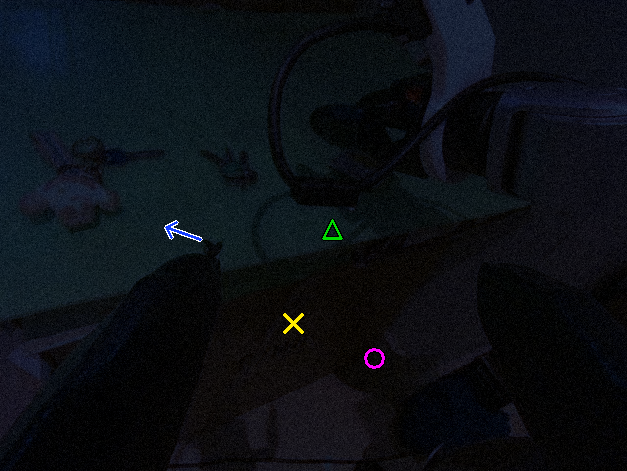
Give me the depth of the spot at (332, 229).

0.306 m from the camera.

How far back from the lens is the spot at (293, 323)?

0.515 m, roughly.

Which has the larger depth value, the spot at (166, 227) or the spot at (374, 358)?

Looks like the spot at (374, 358).

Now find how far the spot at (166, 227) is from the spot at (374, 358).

Around 0.713 m, point to point.

